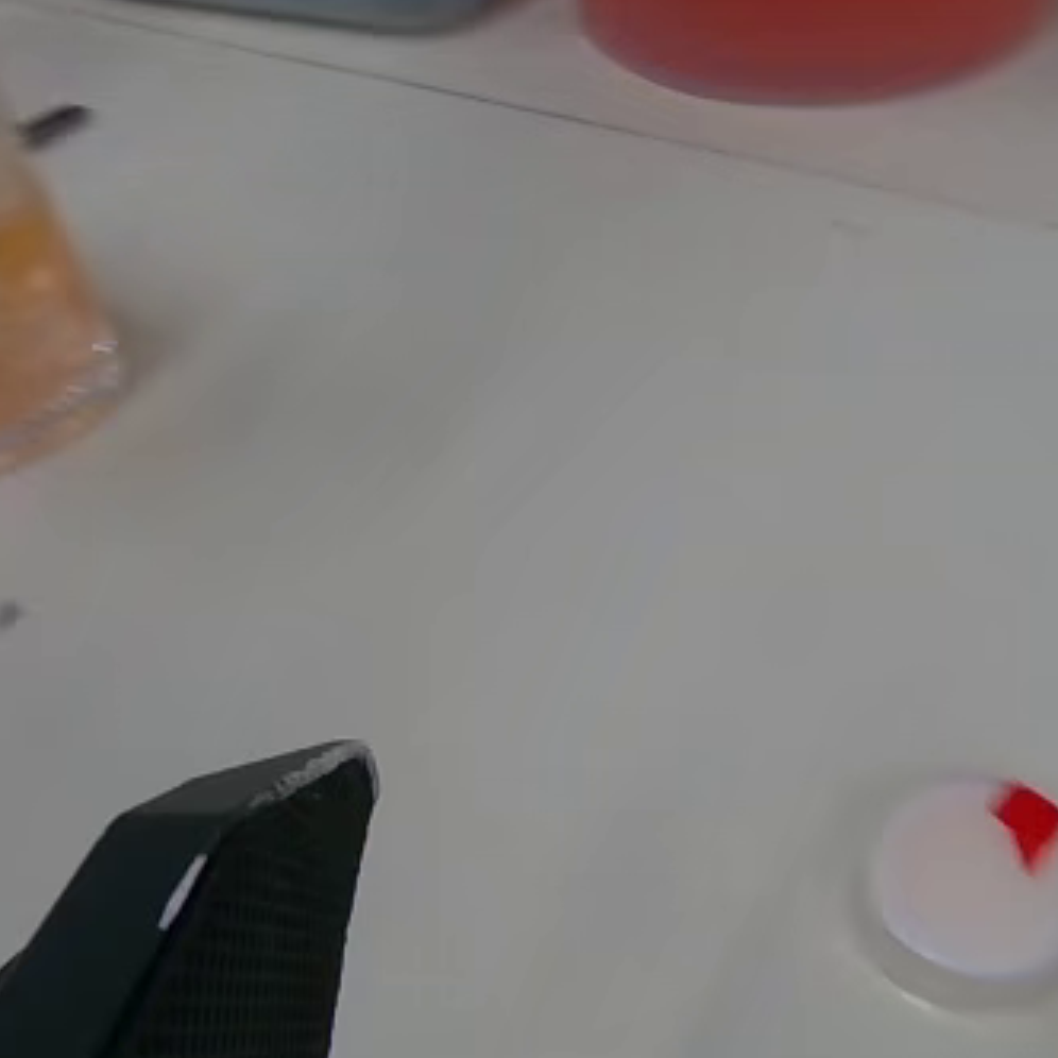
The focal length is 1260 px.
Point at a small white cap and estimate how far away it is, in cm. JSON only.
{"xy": [986, 897], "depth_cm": 19.1}
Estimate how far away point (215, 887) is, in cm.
7.0
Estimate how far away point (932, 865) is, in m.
0.196
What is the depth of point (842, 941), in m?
0.198
